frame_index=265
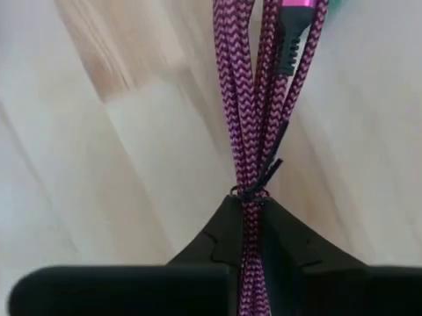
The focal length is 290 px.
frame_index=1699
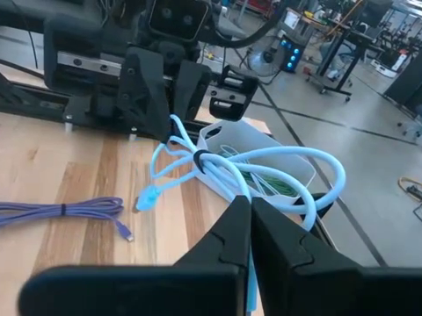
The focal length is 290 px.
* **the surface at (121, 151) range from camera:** 505 mm
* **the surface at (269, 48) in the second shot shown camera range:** 4187 mm
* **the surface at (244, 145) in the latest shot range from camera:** 580 mm
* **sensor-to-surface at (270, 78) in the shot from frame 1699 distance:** 4316 mm
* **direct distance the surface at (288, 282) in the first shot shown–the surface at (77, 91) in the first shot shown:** 122 mm
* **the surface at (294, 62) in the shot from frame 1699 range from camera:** 4763 mm
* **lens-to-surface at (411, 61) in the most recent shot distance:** 5205 mm
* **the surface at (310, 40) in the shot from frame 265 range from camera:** 92 mm
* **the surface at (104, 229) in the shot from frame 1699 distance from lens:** 372 mm
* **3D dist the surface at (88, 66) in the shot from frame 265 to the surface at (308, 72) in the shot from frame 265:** 100 mm
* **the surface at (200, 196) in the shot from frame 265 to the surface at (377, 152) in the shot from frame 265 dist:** 84 mm
